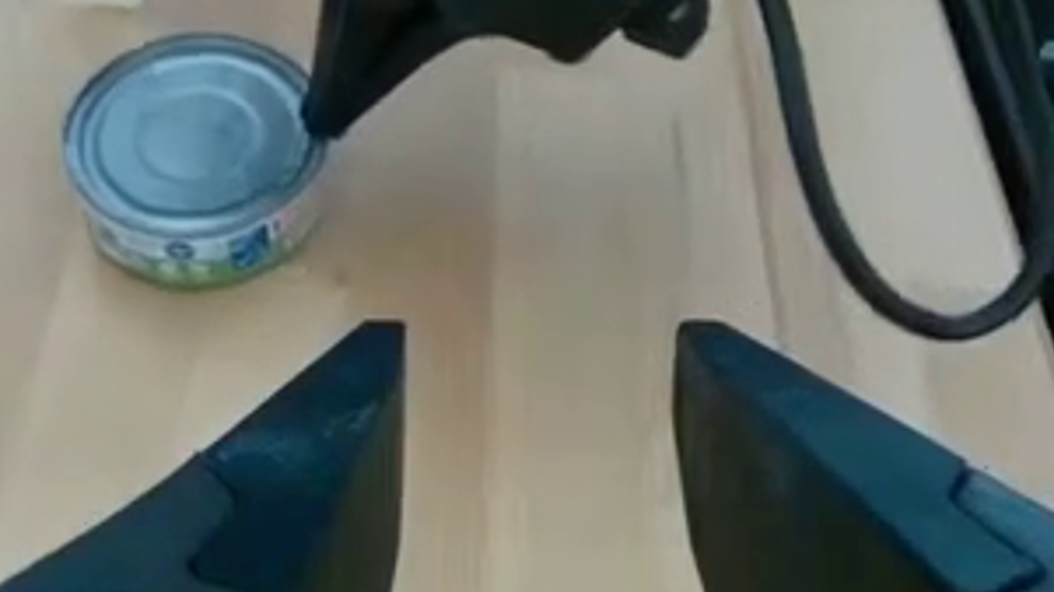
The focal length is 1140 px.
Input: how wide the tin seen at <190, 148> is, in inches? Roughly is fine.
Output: 3 in.
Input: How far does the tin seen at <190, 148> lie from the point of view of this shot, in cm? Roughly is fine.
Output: 36 cm.
